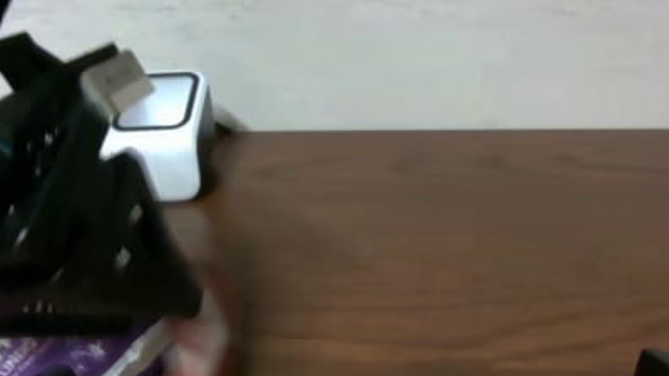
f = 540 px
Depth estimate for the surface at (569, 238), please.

16 in

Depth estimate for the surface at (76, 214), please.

7 in

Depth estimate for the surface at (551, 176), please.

19 in

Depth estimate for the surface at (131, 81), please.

10 in

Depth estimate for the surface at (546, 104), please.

23 in

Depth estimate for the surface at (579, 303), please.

14 in

